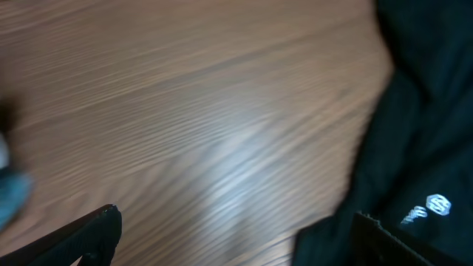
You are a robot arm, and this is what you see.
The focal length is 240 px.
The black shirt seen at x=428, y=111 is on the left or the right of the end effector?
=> right
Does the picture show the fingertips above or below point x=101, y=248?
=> above
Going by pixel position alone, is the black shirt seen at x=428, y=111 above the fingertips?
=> yes
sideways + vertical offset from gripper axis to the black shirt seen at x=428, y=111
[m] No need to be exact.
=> right by 0.25 m; down by 0.04 m
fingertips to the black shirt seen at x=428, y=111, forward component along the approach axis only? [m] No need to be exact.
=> around 0.22 m
